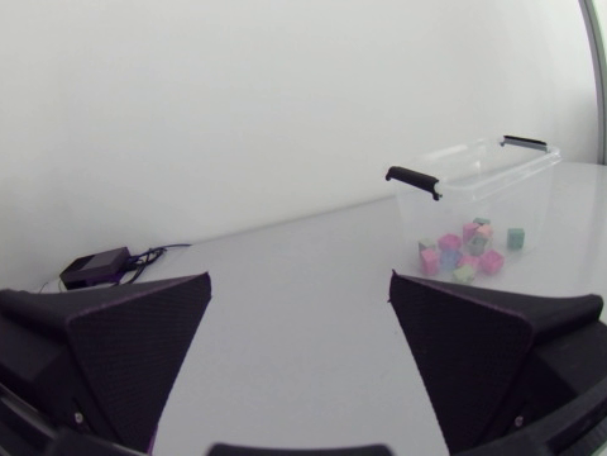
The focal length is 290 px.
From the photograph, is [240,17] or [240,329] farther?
[240,17]

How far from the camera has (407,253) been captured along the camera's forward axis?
20.08 inches

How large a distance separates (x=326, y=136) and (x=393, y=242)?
329 mm

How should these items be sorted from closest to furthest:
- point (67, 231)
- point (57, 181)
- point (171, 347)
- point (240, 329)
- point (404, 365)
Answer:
point (171, 347) → point (404, 365) → point (240, 329) → point (57, 181) → point (67, 231)

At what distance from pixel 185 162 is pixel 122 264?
342mm

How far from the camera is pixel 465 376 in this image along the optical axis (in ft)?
0.187

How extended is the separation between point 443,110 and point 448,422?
2.742 ft

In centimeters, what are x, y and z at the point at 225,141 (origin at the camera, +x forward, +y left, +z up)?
(69.2, 20.0, 22.0)

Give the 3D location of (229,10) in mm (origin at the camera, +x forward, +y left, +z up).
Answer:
(557, 188, 547)

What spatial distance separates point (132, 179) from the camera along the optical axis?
27.55 inches

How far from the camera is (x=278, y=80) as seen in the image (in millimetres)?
645

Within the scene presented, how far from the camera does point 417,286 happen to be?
0.085 m

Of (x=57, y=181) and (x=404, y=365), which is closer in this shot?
(x=404, y=365)

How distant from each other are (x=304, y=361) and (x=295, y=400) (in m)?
0.062

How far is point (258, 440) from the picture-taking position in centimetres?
24.4

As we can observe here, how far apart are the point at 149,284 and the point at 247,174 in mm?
682

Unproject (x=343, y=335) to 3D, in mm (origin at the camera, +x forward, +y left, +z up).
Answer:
(373, -55, -147)

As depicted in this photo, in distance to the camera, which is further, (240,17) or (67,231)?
(67,231)

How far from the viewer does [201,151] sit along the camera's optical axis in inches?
27.35

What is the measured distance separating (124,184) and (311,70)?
60.5cm

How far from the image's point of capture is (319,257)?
0.578 metres

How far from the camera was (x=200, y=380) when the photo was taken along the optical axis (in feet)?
1.100

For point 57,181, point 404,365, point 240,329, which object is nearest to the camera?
point 404,365
